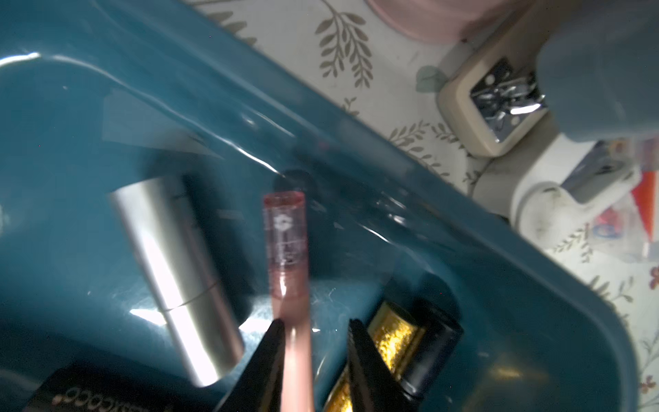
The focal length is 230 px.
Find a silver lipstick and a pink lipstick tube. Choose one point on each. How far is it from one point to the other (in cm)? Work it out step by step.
Silver lipstick: at (175, 257), depth ~ 8.3 cm
Pink lipstick tube: at (285, 242), depth ~ 8.7 cm
Gap in the image plane ~ 3.9 cm
Depth gap = 8.7 - 8.3 = 0.4 cm
Straight-line distance = sqrt(gap in the image plane**2 + depth gap**2) = sqrt(3.9**2 + 0.4**2) = 3.9 cm
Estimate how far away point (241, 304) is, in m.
0.11
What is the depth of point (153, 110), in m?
0.09
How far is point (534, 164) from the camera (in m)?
0.09
